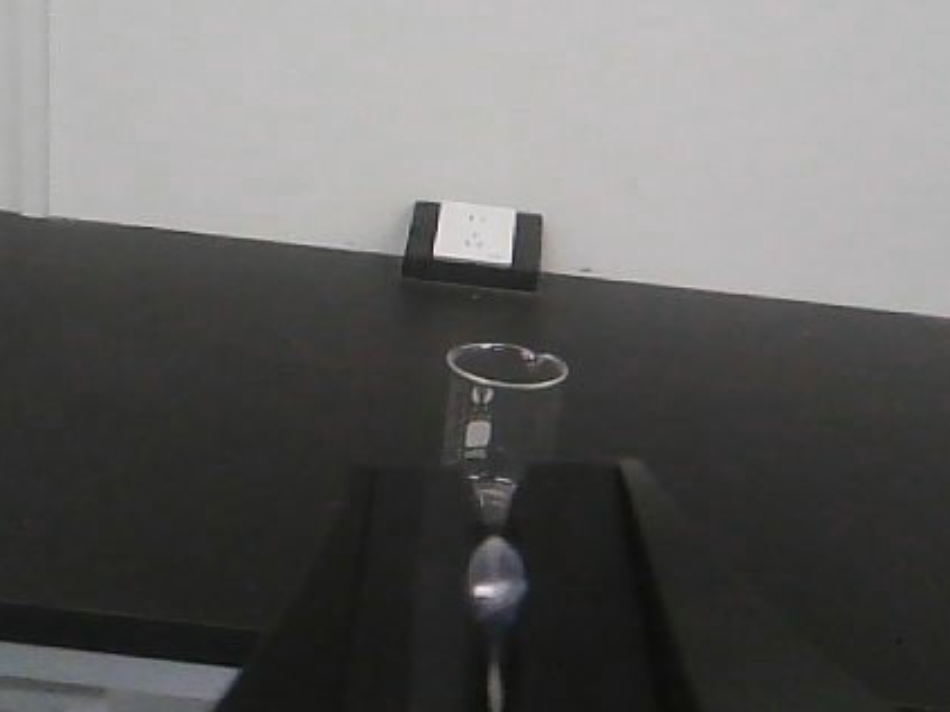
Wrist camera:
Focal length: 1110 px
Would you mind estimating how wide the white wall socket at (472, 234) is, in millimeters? Close to 84mm.
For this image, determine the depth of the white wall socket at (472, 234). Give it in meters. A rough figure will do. It's 1.22m away.
